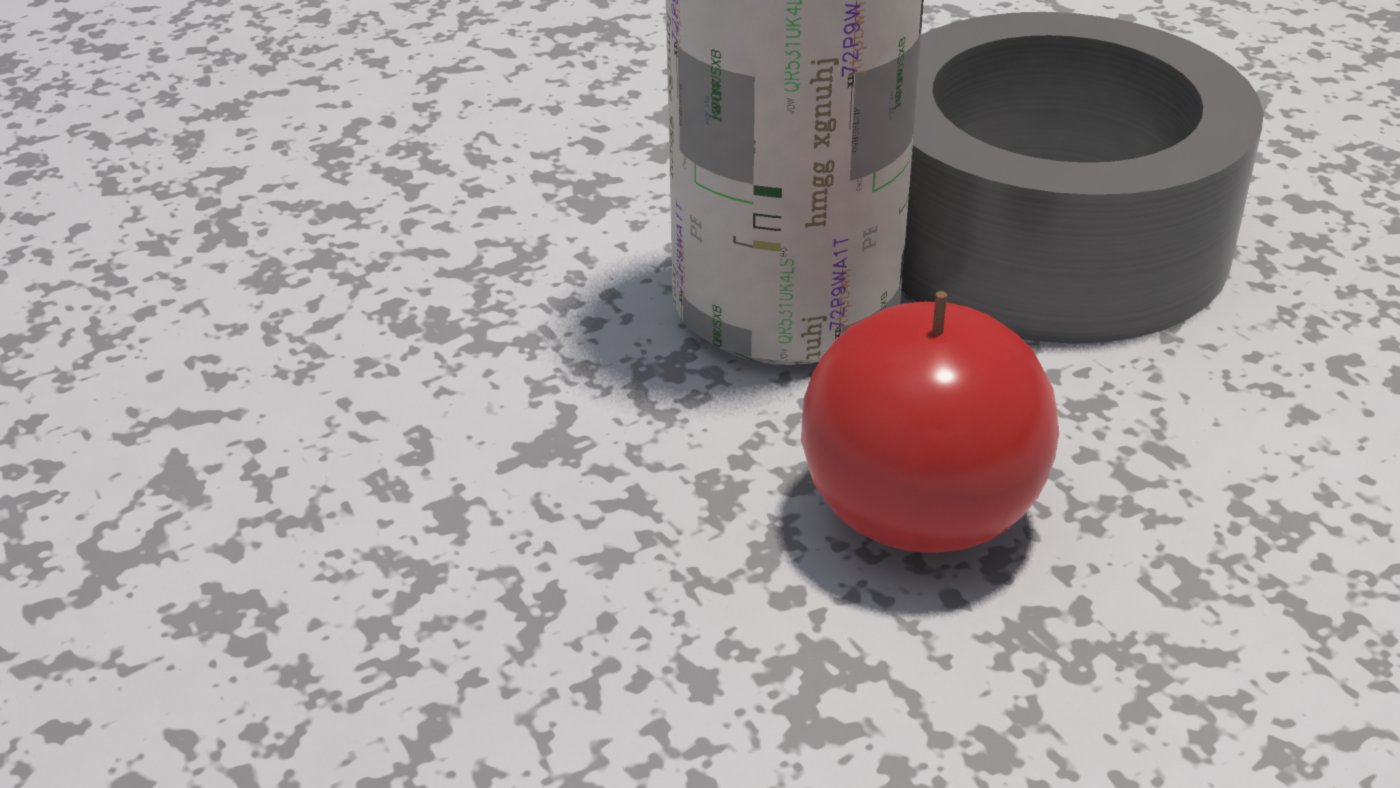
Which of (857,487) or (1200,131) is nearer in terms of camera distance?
(857,487)

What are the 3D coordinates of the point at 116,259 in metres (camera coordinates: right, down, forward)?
(-0.175, -0.040, 0.502)

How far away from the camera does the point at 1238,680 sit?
0.366 m

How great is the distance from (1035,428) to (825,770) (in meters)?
0.089

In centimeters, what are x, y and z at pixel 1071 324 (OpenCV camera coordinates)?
(10.2, -1.9, 46.0)

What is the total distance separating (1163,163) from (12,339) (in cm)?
32.1

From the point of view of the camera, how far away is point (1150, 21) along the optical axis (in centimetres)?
62.1

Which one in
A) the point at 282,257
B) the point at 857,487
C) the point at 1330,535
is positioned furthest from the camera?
the point at 282,257

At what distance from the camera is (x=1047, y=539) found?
1.318ft

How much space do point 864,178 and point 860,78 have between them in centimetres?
2.9

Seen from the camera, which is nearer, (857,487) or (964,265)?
(857,487)

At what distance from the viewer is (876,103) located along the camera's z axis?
409mm

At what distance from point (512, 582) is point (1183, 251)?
0.203 meters

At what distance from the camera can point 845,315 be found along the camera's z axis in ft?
1.456

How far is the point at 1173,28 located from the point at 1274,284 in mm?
167

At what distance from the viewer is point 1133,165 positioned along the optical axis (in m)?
0.446

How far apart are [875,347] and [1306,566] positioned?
11.7cm

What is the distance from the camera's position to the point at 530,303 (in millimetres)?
482

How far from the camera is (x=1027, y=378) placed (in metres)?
0.373

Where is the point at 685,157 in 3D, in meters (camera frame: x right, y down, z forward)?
(-0.004, -0.061, 0.428)

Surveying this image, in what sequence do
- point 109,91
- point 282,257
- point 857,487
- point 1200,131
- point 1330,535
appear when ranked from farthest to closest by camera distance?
point 109,91, point 282,257, point 1200,131, point 1330,535, point 857,487

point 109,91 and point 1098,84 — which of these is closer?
point 1098,84

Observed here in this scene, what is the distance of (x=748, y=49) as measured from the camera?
1.296ft
